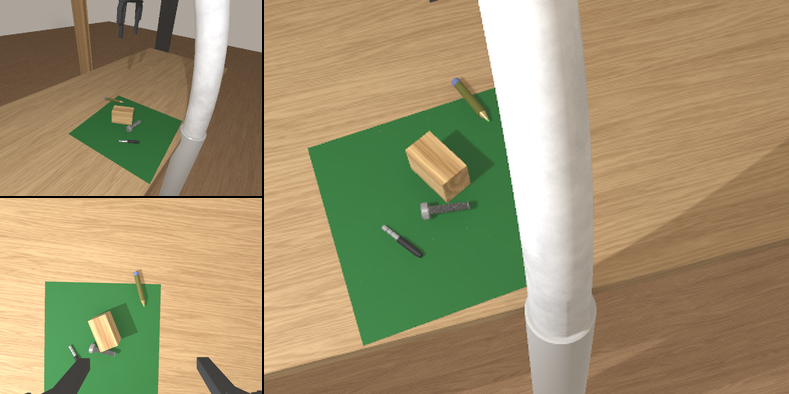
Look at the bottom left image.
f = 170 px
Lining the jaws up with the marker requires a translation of 0.01 m to the left and 0.04 m up.
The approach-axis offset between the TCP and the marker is 0.28 m.
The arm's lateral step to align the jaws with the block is 0.09 m to the left.
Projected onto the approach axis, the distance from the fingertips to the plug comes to 0.28 m.
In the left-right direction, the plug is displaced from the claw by 0.17 m to the left.
